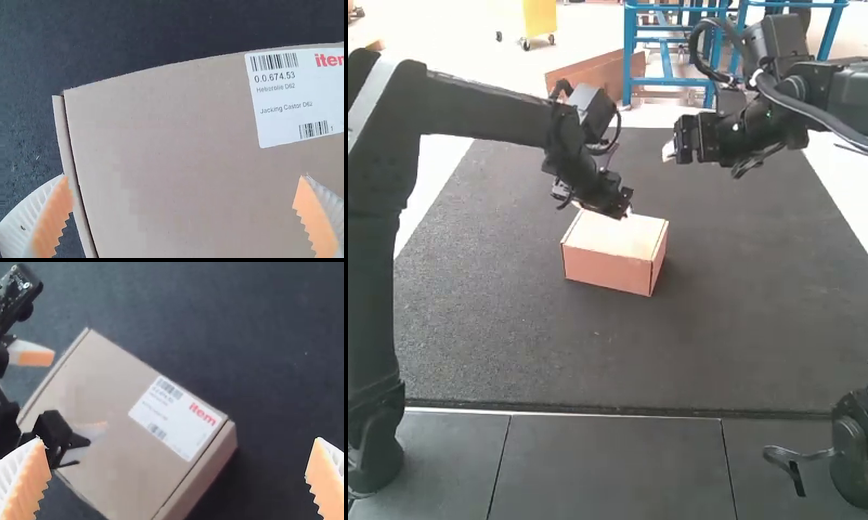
closer: the spot at pixel (328,302) or the white label at (175,415): white label at (175,415)
real distance the spot at pixel (146,280) to the white label at (175,415) (centimetres): 26
estimated depth of the box at (137,445) (centimetres): 29
the spot at pixel (91,515) z-depth (centimetres): 36
greater camera distance (the spot at pixel (105,391), the spot at pixel (146,280)): spot at pixel (146,280)
